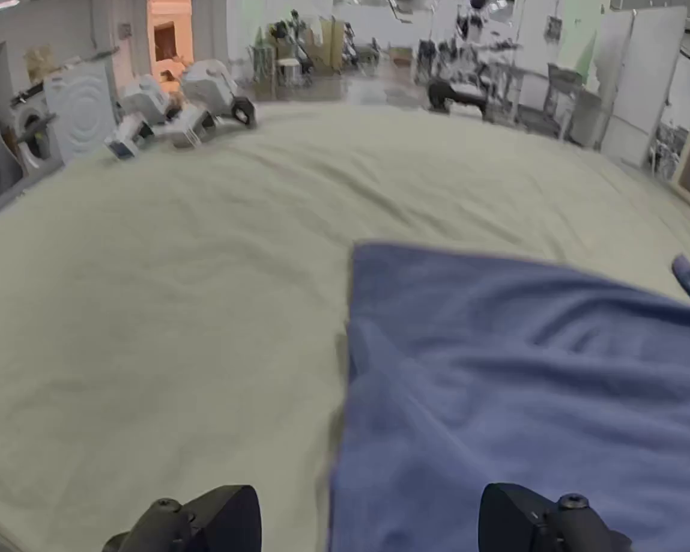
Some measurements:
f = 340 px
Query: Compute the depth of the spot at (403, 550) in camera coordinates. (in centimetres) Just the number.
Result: 12.3
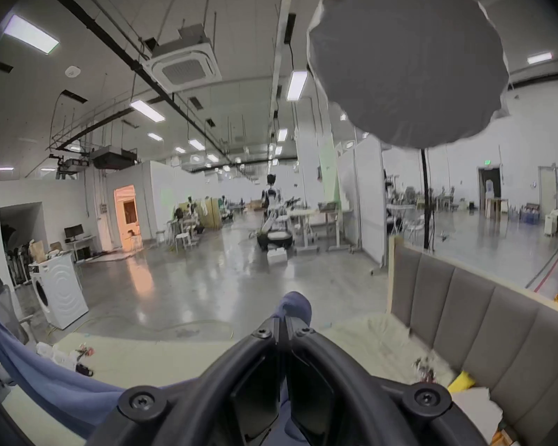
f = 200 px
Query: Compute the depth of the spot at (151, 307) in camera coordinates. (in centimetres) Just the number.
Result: 203.8
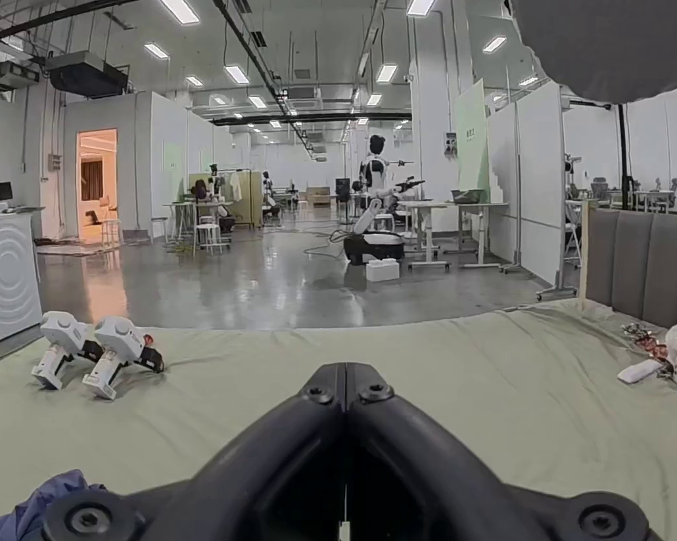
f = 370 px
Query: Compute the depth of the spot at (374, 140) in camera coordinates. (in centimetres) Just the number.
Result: 433.0
